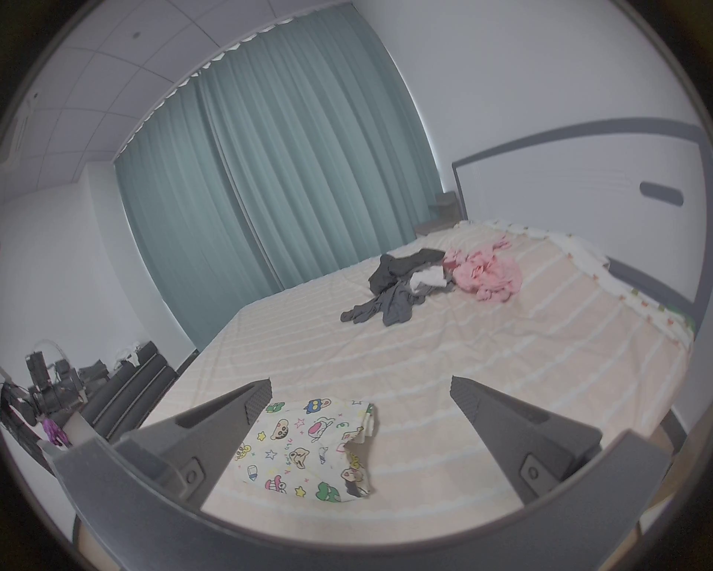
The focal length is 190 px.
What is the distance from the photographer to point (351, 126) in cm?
127.9

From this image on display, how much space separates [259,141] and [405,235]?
5.015ft

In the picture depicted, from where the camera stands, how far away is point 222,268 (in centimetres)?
167.8

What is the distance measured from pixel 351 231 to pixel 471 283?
1244 millimetres

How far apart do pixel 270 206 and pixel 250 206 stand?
7.31 inches

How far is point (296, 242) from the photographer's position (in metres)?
1.636

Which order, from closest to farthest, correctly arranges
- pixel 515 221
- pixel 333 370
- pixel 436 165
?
pixel 333 370 → pixel 515 221 → pixel 436 165

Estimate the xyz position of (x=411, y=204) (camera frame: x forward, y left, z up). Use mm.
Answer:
(1610, -497, 736)

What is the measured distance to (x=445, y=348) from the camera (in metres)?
0.429

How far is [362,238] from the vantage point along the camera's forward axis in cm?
166.0

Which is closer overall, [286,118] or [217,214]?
[286,118]

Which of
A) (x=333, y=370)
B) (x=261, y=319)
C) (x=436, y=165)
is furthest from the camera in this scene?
(x=436, y=165)

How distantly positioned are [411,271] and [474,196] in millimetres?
854

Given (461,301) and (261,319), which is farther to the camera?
(261,319)

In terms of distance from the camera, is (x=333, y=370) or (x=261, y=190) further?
(x=261, y=190)

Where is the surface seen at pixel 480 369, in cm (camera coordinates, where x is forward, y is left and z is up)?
(33.8, -25.9, -17.1)

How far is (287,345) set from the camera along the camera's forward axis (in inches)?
28.55

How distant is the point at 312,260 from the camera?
1.705m

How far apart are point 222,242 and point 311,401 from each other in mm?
1789

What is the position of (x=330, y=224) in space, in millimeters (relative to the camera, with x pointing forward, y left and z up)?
(1595, 215, 528)

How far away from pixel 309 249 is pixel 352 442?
154.8 cm

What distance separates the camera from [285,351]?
69.8cm

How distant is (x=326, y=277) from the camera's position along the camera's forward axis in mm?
1406
